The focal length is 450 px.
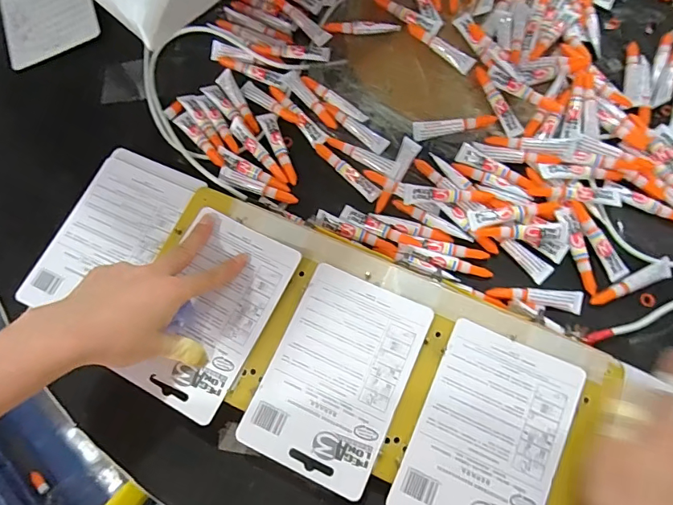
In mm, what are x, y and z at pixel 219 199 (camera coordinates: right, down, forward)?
(-115, -52, 442)

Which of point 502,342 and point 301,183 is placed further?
point 301,183

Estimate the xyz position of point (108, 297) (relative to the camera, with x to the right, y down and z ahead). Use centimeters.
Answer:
(-16.3, 3.2, 32.3)

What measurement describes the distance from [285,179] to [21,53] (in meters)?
0.373

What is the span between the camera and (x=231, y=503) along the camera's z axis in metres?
0.394

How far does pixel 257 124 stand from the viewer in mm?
497

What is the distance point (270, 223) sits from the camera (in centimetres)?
43.3

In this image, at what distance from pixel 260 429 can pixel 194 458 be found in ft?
0.270

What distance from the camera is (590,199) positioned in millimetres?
448

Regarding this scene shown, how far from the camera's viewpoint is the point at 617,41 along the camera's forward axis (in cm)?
53.9

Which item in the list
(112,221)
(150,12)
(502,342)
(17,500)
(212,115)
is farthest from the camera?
(17,500)

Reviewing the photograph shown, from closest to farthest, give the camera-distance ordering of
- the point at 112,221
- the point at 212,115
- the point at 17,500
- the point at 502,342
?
1. the point at 502,342
2. the point at 112,221
3. the point at 212,115
4. the point at 17,500

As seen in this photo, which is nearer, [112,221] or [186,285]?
[186,285]

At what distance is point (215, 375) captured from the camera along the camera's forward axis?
386mm

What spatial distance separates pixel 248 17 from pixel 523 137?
35.1cm

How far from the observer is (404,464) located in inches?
14.23

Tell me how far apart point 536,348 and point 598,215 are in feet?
0.540

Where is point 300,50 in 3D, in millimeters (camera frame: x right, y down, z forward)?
(-42, -232, 520)

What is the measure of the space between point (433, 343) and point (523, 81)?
0.308 metres

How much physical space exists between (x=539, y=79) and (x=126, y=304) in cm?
47.1

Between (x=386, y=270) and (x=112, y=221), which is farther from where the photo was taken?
(x=112, y=221)

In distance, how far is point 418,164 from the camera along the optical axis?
48.5 cm

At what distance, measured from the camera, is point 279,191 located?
0.468 metres
